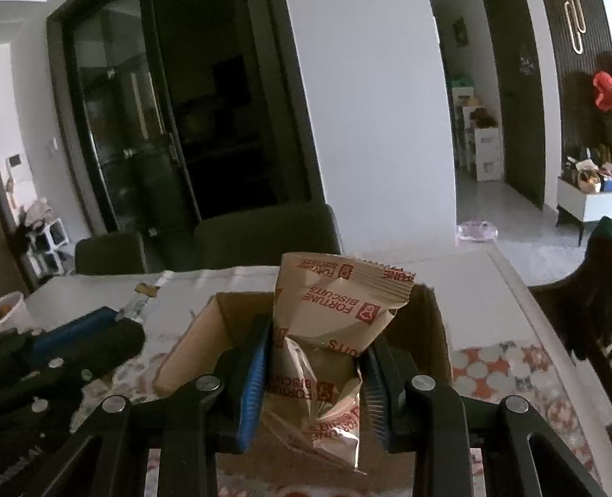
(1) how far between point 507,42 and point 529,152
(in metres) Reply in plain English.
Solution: About 1.08 m apart.
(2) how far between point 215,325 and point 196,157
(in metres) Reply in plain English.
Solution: About 1.45 m apart.
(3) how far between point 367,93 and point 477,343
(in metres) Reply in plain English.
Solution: About 1.11 m apart.
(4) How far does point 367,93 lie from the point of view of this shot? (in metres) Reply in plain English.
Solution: Roughly 1.18 m from the viewpoint.
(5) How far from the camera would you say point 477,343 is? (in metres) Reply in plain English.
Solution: Somewhere near 0.38 m.
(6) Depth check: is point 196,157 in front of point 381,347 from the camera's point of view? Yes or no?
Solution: no
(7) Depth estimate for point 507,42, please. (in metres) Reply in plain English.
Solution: Its depth is about 2.08 m.
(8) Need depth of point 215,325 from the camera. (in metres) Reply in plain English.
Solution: 0.34 m, roughly.
